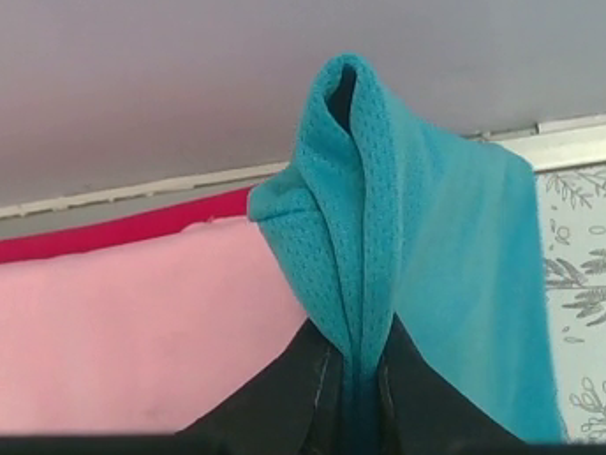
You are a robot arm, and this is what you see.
I need to know: is pixel x=548, y=143 over 20 cm from the camera? Write 1 for yes and 0 for no. 1
I want the one farther from the camera, pixel x=219, y=184 or pixel x=268, y=385. pixel x=219, y=184
distance camera pixel x=529, y=117
Use centimeters. Leave out the unit. 36.2
Depth to pixel x=268, y=94, please. Use centimeters. Leave out the unit. 32.9
Could you estimate how far pixel x=140, y=335 is from the camera (centimeters)? Leave out the unit. 34.5
does pixel x=354, y=337 sit further than 5 cm away from the lens
Write 1 for yes and 0 for no. 1
